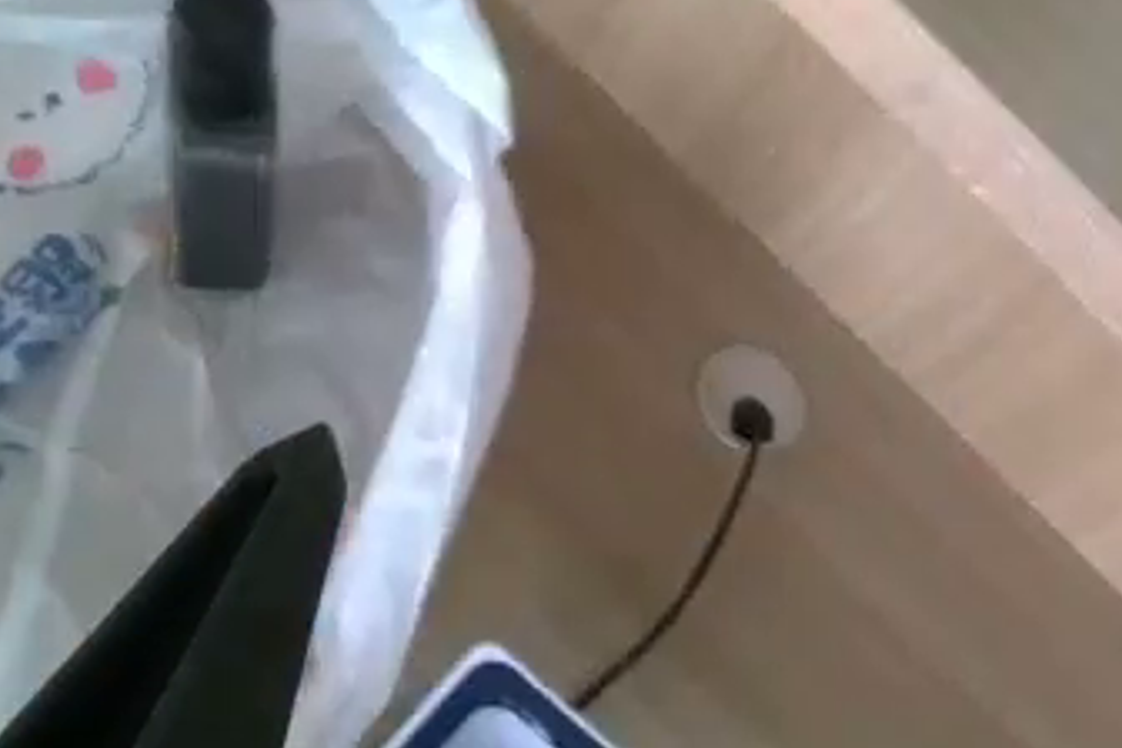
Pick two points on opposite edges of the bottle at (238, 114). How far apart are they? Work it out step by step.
Actual size ≈ 3.2 cm
Edges: (174, 117), (275, 113)
Size in the image = √((275 − 174)² + (117 − 113)²) = 101 px
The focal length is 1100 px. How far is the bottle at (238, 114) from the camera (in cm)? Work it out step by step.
Distance = focal length × actual size / size in the image = 1100 × 3.2 / 101 = 34.9 cm
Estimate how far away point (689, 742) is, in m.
0.469
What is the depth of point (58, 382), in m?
0.416
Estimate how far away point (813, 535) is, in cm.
52.8
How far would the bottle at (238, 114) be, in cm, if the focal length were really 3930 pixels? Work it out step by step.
Distance = focal length × actual size / size in the image = 3930 × 3.2 / 101 = 124.5 cm
